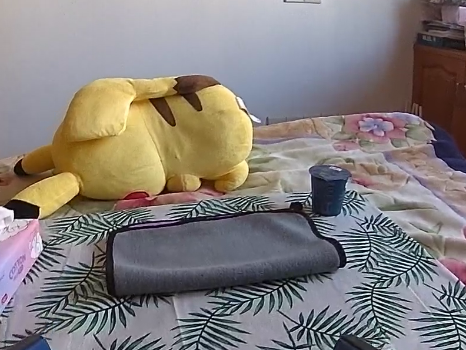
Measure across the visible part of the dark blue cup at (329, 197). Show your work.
True span ≈ 8.0 cm
Endpoints: (329, 165), (329, 216)
Span in the image = 216 - 165 = 51 px
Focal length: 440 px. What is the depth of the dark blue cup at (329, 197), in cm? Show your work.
Distance = focal length × true span / span in the image = 440 × 8.0 / 51 = 69.0 cm
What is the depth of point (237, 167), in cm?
82.9
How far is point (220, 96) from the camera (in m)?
0.80
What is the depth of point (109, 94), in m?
0.74
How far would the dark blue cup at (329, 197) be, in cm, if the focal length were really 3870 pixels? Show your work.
Distance = focal length × true span / span in the image = 3870 × 8.0 / 51 = 607.1 cm
